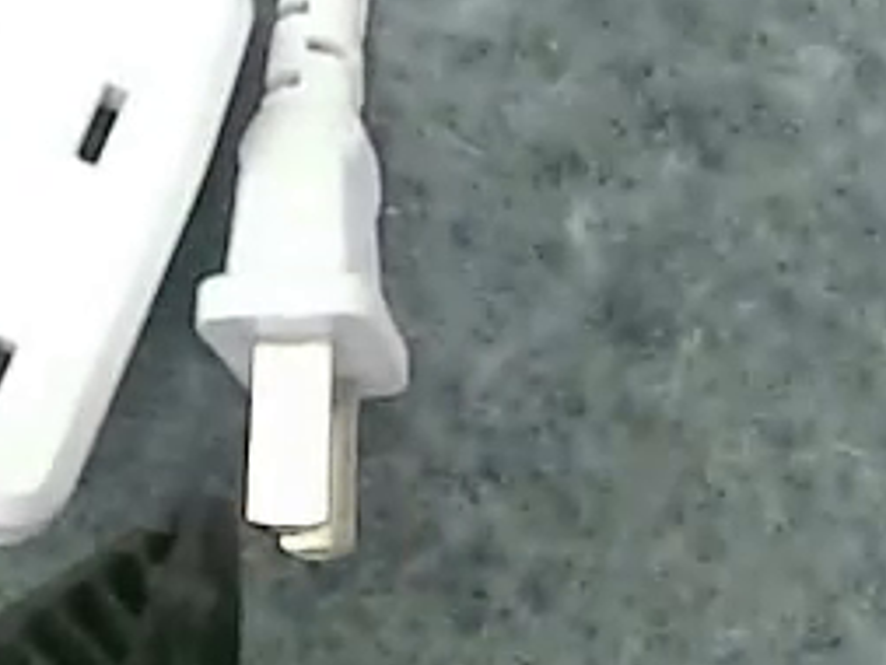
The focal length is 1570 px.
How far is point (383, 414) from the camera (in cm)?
14.3
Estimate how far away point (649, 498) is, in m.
0.147
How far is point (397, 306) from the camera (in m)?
0.144
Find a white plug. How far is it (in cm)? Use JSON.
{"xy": [288, 316], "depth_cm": 12.2}
